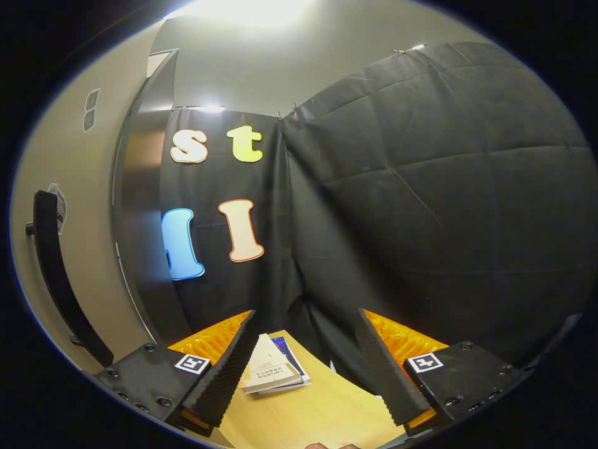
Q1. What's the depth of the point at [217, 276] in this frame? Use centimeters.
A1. I'd estimate 85.7 cm.

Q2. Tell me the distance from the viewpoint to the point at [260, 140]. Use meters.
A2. 1.078 m or so.

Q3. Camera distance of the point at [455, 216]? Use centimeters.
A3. About 45.4 cm.

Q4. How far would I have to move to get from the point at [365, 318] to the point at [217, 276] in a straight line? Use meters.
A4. Just about 0.870 m.

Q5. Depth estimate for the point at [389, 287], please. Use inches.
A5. It's 26.7 in away.

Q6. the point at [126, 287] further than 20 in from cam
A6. No

